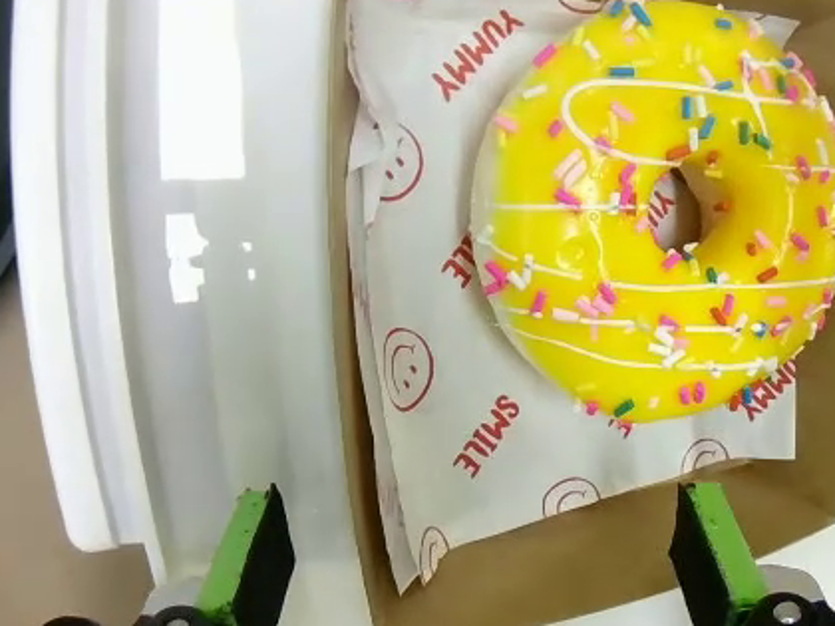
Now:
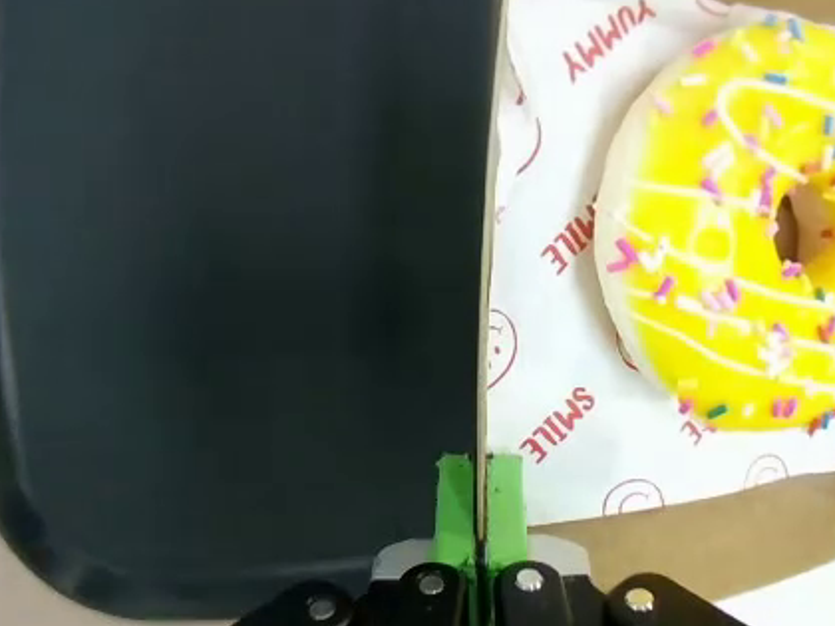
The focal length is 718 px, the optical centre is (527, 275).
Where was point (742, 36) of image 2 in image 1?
moved
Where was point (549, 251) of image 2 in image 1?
moved
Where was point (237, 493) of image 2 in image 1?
out of view
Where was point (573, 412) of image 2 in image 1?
moved
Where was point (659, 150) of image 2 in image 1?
moved
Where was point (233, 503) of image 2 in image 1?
out of view
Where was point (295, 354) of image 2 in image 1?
out of view
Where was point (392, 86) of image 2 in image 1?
out of view
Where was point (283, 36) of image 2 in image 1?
out of view
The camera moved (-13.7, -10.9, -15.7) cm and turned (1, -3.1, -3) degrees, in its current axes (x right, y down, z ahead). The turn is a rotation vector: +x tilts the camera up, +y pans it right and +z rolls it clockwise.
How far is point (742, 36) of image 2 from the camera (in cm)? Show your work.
In image 1: it moved, so can't triangulate
Depth by eye ≈ 13.0 cm
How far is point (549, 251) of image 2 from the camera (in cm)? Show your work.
In image 1: it moved, so can't triangulate
Depth by eye ≈ 14.6 cm
